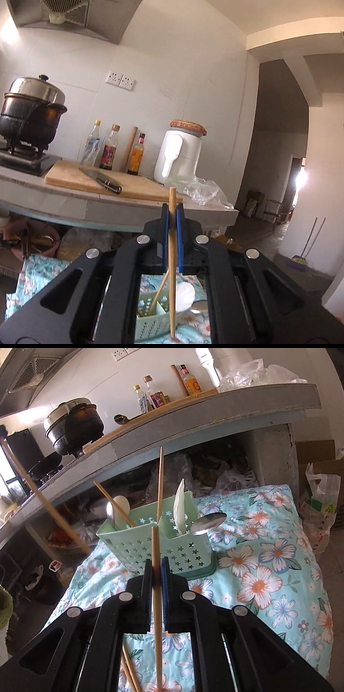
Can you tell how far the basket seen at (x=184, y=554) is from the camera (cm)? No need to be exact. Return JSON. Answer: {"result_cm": 26}
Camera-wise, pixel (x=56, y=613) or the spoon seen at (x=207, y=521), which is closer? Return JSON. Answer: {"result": "spoon seen at (x=207, y=521)"}
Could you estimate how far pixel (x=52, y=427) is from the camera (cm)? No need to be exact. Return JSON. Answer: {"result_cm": 51}
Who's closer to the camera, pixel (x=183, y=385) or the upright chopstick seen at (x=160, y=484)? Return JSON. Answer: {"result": "upright chopstick seen at (x=160, y=484)"}
